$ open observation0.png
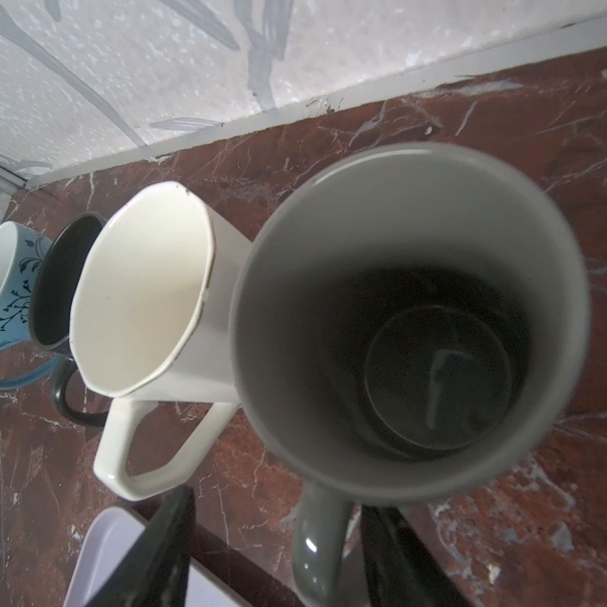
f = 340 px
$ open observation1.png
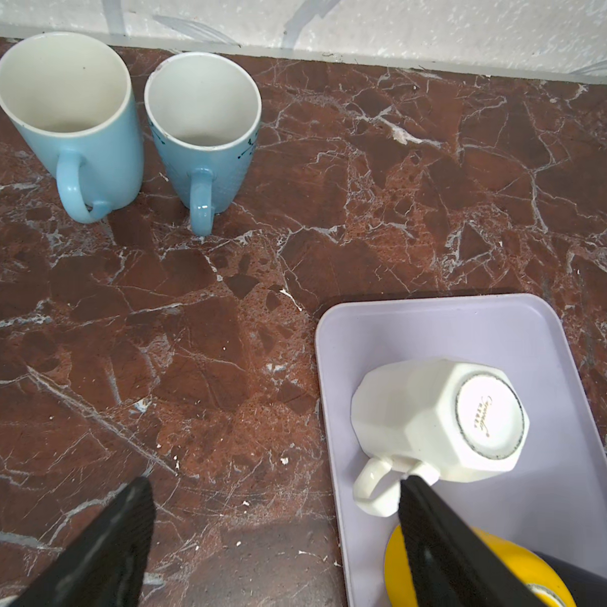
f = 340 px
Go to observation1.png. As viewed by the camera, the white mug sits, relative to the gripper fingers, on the right.
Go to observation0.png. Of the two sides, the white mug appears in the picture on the left.
